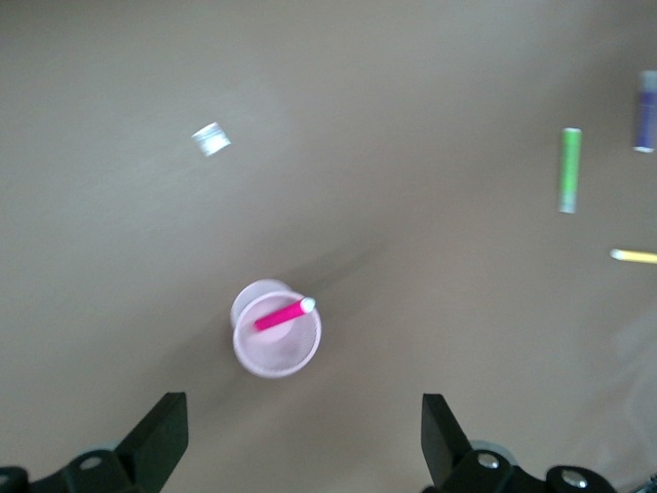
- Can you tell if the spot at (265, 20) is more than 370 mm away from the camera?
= yes
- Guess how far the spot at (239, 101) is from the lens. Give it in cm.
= 47
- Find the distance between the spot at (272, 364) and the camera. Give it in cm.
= 45
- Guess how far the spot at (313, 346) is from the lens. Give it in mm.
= 436
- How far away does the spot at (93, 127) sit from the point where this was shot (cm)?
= 43
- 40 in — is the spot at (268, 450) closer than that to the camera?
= yes
